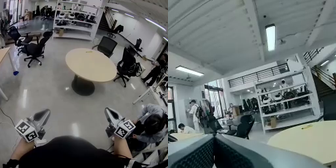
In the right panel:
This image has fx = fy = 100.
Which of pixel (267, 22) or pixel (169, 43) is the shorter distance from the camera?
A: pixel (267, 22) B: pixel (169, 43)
B: pixel (169, 43)
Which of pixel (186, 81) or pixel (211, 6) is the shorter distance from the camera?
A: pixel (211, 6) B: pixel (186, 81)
A: pixel (211, 6)
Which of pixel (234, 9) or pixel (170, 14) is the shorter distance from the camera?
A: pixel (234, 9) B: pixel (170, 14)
B: pixel (170, 14)
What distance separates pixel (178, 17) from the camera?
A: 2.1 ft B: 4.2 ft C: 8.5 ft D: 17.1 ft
B: 4.2 ft
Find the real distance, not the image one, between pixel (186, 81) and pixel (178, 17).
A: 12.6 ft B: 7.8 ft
A: 12.6 ft
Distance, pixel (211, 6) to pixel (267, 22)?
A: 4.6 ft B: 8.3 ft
A: 4.6 ft
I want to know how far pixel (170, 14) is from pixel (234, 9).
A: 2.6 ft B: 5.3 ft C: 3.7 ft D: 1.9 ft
C: 3.7 ft
